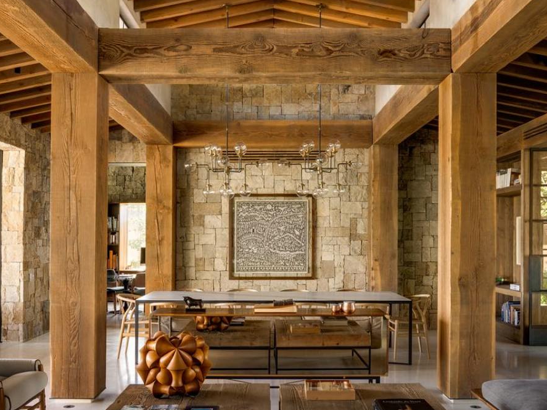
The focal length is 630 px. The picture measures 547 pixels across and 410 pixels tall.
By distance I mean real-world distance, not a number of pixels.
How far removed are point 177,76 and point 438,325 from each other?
313cm

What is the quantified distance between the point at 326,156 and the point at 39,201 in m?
4.29

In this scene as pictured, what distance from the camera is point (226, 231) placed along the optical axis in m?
10.3

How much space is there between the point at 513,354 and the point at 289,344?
12.0ft

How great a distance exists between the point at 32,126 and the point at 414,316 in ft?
20.4

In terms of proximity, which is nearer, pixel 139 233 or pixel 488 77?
pixel 488 77

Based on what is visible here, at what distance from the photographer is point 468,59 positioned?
15.8 feet

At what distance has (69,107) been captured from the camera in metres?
5.22

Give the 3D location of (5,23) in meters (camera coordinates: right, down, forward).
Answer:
(-1.72, -1.17, 4.00)

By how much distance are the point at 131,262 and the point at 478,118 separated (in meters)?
10.6

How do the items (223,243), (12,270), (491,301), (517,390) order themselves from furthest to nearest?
1. (223,243)
2. (12,270)
3. (491,301)
4. (517,390)

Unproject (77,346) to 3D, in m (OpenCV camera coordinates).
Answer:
(-1.60, 1.15, 5.16)

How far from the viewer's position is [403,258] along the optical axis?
10370 mm

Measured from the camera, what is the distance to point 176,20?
7485 mm

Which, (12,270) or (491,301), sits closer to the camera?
(491,301)

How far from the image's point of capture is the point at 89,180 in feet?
17.1

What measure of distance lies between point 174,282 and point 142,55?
5.36m

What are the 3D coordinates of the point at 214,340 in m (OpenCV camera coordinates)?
(-0.53, 1.20, 5.65)

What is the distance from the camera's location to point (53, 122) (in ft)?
17.1

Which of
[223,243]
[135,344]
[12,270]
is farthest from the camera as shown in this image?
[223,243]

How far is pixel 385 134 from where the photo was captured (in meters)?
8.66

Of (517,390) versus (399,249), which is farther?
(399,249)

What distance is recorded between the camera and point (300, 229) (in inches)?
404
